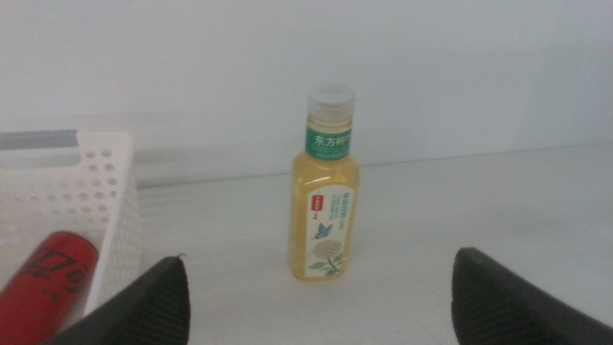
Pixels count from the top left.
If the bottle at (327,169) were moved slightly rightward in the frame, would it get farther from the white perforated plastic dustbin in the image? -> yes
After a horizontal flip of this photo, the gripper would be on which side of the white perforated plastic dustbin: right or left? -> left
